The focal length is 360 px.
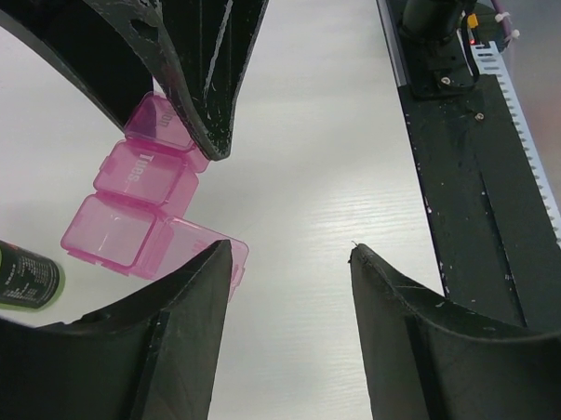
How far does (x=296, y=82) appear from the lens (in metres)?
0.413

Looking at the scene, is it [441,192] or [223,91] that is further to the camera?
[441,192]

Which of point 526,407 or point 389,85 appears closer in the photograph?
point 526,407

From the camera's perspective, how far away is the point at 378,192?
363 mm

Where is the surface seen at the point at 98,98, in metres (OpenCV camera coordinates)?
(-0.081, -0.049, 0.161)

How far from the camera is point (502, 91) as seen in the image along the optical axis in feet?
1.307

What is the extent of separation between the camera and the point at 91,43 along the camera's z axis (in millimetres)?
152

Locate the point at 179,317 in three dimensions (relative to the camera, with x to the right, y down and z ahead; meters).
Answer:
(-0.024, 0.025, 0.085)

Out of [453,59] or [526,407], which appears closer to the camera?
[526,407]

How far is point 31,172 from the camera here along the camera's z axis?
37.8 cm

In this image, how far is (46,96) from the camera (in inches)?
16.23

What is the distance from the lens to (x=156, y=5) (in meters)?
0.103

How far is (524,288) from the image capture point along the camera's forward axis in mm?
322

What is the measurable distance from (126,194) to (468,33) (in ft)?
1.488

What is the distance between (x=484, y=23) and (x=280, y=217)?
35.4cm

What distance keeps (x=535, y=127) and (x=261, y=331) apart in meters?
0.356

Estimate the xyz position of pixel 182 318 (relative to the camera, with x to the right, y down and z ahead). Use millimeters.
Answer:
(-23, 26, 87)

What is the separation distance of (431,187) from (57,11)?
1.084 ft

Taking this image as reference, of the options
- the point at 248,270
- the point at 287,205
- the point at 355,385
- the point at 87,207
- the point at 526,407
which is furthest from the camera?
the point at 287,205

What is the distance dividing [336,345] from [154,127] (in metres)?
0.236

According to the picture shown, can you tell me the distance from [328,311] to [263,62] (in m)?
0.289

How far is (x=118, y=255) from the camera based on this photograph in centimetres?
14.7

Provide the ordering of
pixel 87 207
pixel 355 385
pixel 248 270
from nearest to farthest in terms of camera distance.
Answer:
pixel 87 207, pixel 355 385, pixel 248 270
